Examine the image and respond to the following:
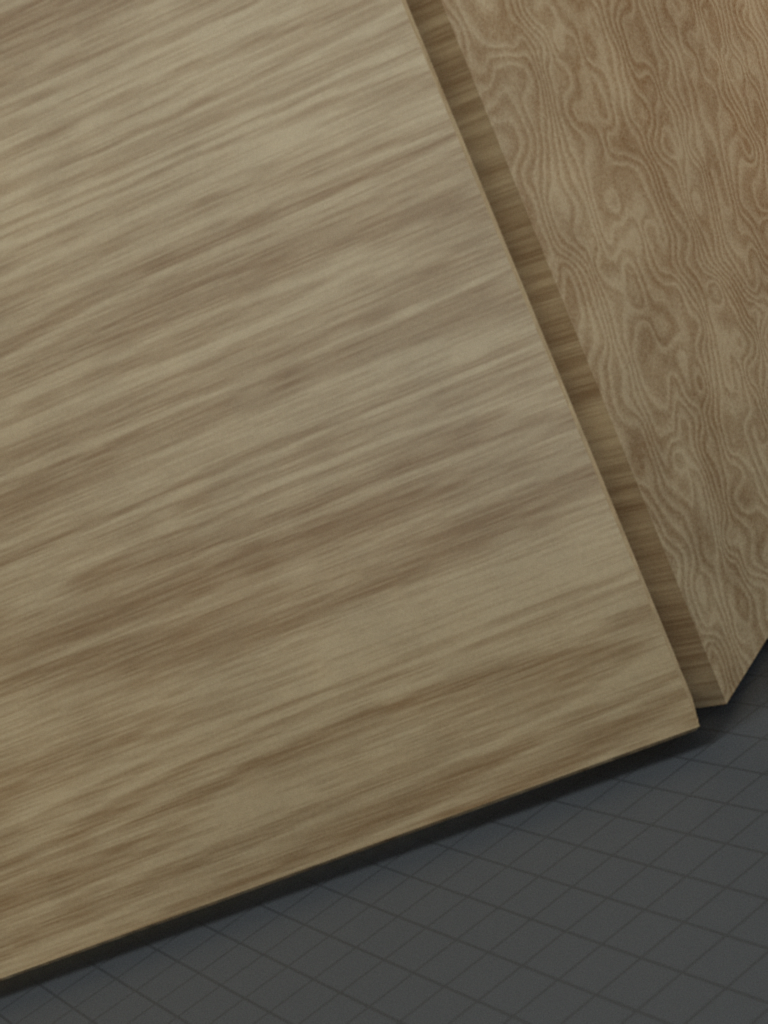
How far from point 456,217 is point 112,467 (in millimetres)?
77

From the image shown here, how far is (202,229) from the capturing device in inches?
12.13

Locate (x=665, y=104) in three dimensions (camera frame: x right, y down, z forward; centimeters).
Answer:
(6.0, -8.6, 37.3)

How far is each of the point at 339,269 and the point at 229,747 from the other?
0.094 m

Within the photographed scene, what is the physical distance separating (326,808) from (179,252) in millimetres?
110

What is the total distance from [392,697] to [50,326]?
0.305 feet

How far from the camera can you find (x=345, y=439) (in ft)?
1.041

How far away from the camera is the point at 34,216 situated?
0.309m

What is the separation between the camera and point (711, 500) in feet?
1.158

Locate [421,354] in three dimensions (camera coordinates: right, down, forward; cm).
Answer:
(0.7, -2.8, 31.2)

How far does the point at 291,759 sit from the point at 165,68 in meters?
0.129

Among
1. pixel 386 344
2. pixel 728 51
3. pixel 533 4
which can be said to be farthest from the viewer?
pixel 728 51

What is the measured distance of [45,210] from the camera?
30.9 centimetres

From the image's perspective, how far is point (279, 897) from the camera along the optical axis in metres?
0.346

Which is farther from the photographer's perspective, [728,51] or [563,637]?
[728,51]

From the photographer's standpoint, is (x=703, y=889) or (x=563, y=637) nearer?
(x=703, y=889)

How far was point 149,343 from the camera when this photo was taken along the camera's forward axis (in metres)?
0.315

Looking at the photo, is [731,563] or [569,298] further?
[731,563]

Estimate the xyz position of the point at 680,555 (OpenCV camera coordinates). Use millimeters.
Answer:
(57, 8, 337)

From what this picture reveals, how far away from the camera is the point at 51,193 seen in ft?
1.010

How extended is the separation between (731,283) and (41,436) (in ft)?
0.509

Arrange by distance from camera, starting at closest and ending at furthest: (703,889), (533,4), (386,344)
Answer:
(703,889) → (386,344) → (533,4)

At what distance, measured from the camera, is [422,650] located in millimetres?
328
